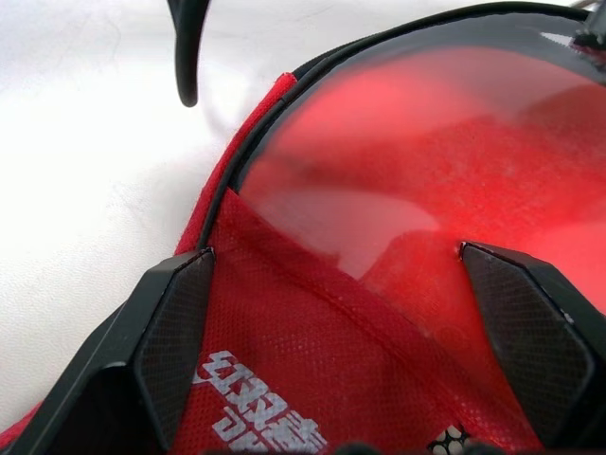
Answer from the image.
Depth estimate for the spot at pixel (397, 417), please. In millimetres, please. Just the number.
82
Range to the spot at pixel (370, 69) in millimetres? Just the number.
128
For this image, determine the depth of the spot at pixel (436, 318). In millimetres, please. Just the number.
96
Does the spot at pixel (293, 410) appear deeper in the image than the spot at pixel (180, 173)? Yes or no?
No.
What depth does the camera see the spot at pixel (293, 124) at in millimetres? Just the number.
118
